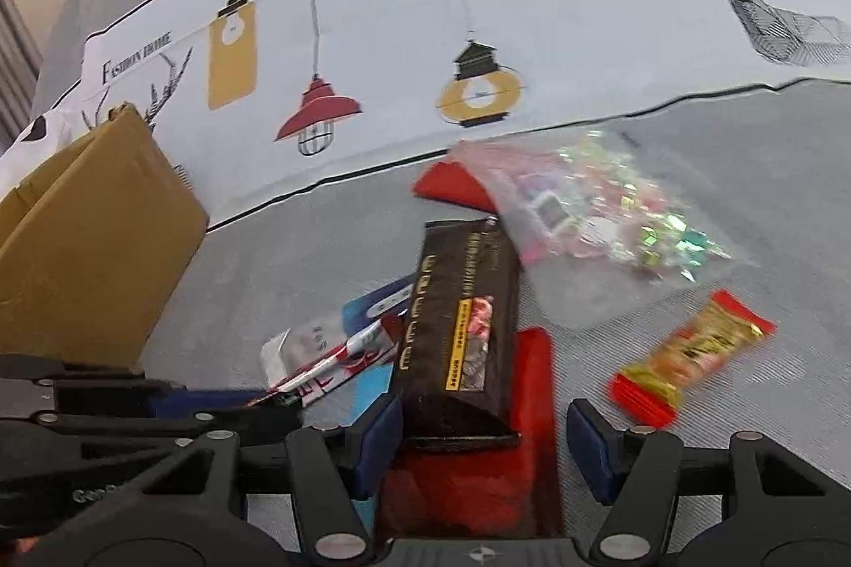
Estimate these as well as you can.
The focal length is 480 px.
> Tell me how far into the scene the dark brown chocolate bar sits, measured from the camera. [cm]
14.6cm
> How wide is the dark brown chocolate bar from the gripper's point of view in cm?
3.7cm
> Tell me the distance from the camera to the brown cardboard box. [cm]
23.3cm
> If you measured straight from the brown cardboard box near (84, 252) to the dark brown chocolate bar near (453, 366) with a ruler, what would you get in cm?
27.3cm
